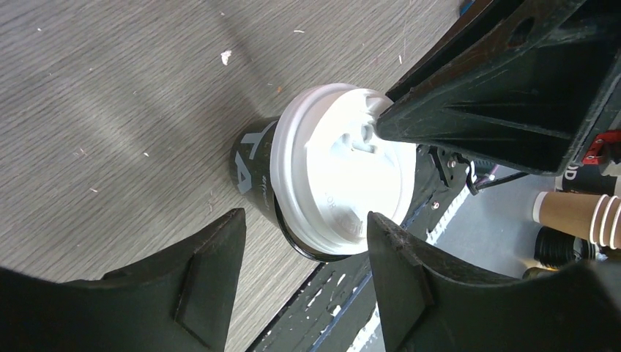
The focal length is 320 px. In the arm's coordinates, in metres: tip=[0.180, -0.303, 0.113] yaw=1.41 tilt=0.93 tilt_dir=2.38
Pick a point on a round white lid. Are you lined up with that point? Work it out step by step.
Round white lid: at (341, 171)
Where the gripper would land if it went straight down: (305, 215)
Offset right in the picture ≈ 0.018 m
Offset up in the picture ≈ 0.020 m
Picture right, in the arm's axes = (cos(yaw), sin(yaw)) = (cos(1.41), sin(1.41)) = (0.160, 0.987)
Picture up, in the arm's axes = (-sin(yaw), cos(yaw)) = (-0.987, 0.160)
Move = offset right * picture right + offset up * picture up = 0.018 * (0.160, 0.987) + 0.020 * (-0.987, 0.160) = (-0.017, 0.021) m
Target = tip + move = (0.180, -0.303) + (-0.017, 0.021) = (0.163, -0.282) m
Length of the move = sqrt((-0.017)^2 + 0.021^2) = 0.027 m
Lined up (within 0.02 m)? 0.027 >= 0.02, so no
